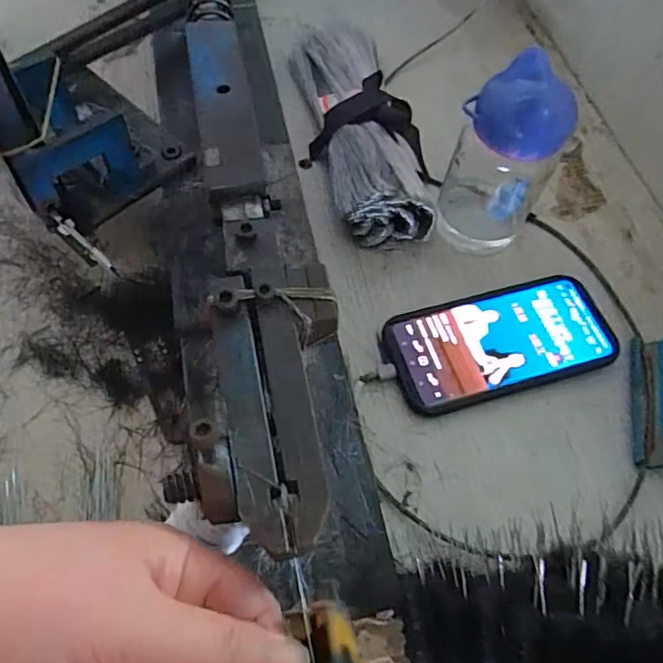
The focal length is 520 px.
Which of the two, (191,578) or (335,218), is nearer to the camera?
(191,578)

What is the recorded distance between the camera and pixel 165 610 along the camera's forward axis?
0.16 m

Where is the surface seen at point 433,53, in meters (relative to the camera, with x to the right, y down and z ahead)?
(0.104, -0.284, 0.536)

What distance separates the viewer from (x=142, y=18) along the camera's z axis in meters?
0.44

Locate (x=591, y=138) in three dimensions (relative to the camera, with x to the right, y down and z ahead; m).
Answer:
(0.245, -0.181, 0.494)

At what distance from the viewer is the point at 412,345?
382 millimetres

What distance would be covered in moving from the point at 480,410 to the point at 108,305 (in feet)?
0.93

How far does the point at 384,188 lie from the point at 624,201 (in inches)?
9.30

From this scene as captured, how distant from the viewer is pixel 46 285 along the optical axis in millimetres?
400

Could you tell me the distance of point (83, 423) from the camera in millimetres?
352

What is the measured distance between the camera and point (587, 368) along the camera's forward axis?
0.38 metres

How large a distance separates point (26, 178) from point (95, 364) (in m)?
0.13

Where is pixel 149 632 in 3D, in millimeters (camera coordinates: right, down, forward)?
(-52, 86, 150)

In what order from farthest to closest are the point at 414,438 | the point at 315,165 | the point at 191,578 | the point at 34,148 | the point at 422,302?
1. the point at 315,165
2. the point at 422,302
3. the point at 414,438
4. the point at 34,148
5. the point at 191,578

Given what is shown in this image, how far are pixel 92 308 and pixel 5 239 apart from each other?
0.334 feet

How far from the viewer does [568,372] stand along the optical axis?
377 mm

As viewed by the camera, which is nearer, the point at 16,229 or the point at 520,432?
the point at 520,432

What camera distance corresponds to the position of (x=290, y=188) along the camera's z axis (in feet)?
1.27

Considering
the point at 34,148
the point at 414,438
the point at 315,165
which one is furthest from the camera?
the point at 315,165

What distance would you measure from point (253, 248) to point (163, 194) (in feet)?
0.57

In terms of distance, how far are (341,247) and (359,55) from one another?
195 millimetres

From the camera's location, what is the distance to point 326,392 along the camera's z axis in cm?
32.2

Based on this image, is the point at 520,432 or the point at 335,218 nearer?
the point at 520,432
